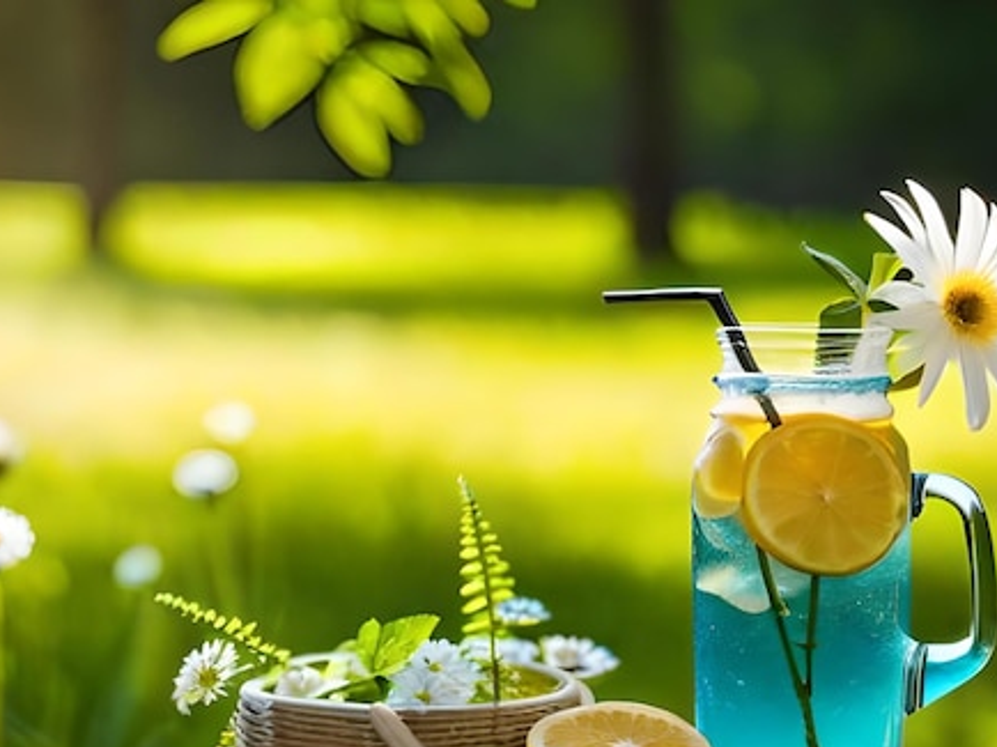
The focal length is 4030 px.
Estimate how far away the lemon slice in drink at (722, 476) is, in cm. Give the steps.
Edge pixels: (722, 421), (711, 519)
Real size ≈ 3.3 cm
Apparent size = sqrt((722 - 711)^2 + (519 - 421)^2) = 99 px
Depth = focal length * real size / apparent size = 4030 * 3.3 / 99 = 134.3 cm
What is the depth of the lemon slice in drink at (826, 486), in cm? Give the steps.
Edge pixels: (742, 496), (910, 496)
Real size ≈ 5.6 cm
Apparent size = 910 - 742 = 168 px
Depth = focal length * real size / apparent size = 4030 * 5.6 / 168 = 134.3 cm
